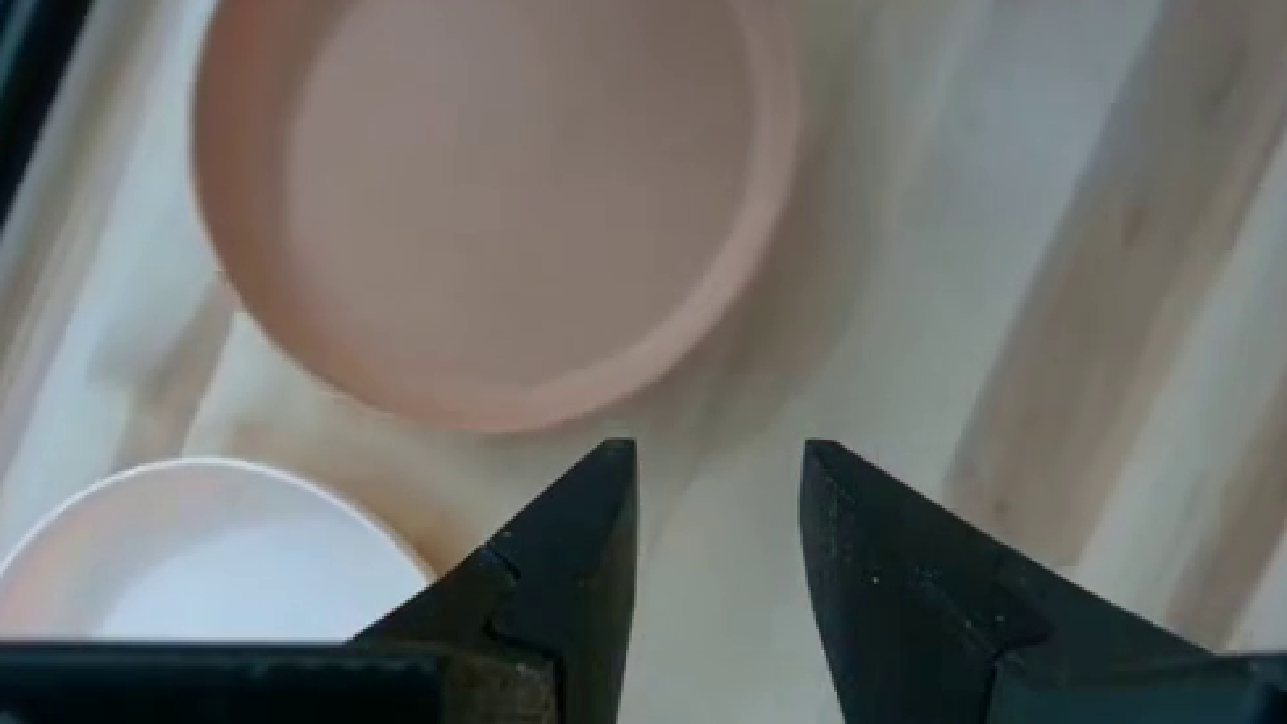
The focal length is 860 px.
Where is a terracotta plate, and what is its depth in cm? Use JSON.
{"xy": [496, 127], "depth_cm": 26.9}
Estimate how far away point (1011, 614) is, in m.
0.063
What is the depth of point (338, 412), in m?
0.275
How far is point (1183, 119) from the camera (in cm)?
23.8
